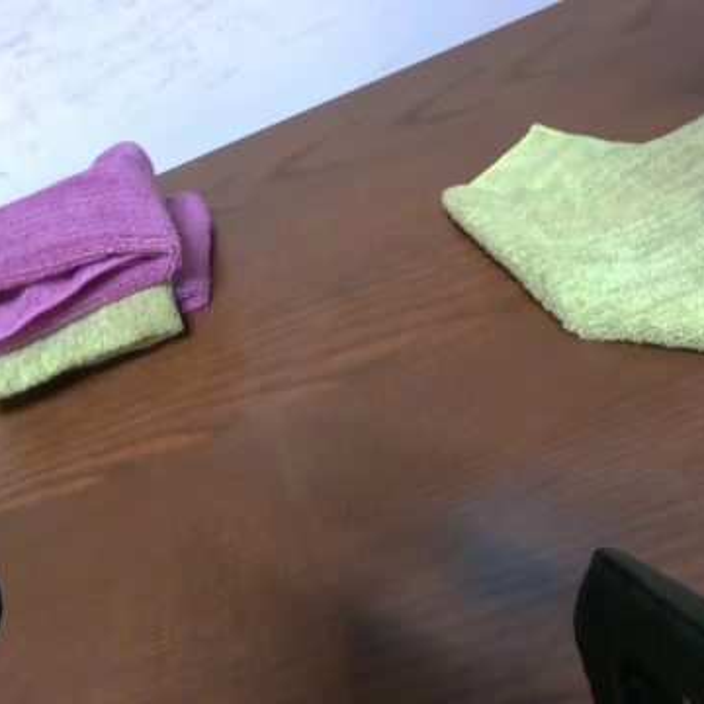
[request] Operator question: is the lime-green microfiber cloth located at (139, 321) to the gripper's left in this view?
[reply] Yes
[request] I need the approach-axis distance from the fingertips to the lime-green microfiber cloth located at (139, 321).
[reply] 10.9 inches
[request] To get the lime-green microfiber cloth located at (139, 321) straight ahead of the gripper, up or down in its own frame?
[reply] Down
